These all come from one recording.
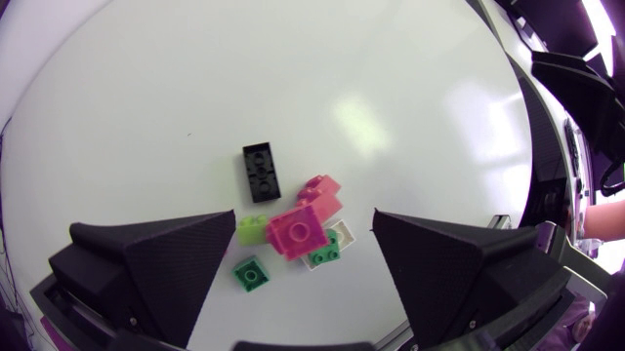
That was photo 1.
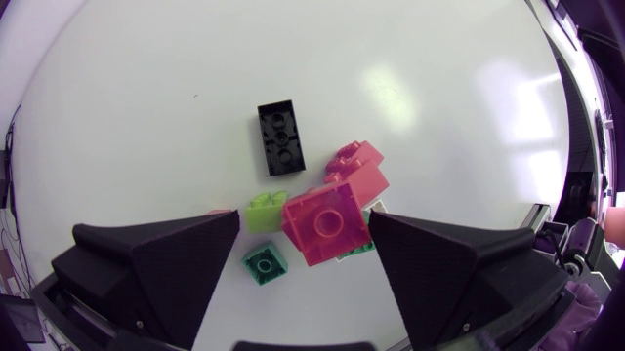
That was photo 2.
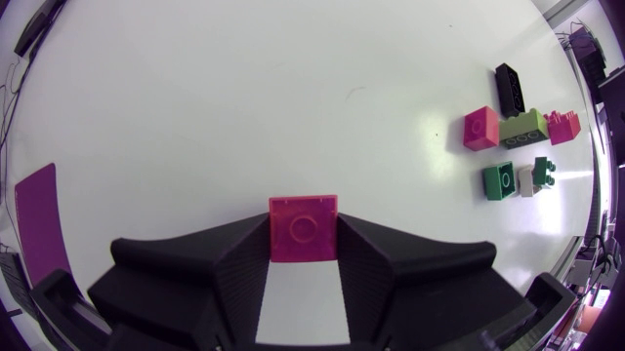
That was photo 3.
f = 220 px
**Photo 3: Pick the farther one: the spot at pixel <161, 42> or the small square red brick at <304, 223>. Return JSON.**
{"result": "spot at pixel <161, 42>"}

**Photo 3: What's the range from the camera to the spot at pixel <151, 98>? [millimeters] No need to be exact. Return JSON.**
{"result_mm": 155}

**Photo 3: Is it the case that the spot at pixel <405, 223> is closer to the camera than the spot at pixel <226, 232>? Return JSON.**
{"result": false}

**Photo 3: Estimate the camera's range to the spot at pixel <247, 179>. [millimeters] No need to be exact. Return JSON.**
{"result_mm": 150}

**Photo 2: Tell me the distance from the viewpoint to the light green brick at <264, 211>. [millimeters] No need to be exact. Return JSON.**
{"result_mm": 147}

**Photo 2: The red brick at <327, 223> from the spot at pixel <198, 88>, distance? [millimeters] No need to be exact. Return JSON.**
{"result_mm": 200}

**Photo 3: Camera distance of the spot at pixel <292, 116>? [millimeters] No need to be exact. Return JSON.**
{"result_mm": 158}

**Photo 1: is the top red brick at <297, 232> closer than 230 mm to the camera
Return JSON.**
{"result": true}

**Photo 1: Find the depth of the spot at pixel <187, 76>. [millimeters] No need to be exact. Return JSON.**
{"result_mm": 269}

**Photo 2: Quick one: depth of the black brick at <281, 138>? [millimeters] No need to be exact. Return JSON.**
{"result_mm": 194}

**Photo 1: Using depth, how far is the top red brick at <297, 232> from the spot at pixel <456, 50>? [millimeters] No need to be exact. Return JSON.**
{"result_mm": 513}

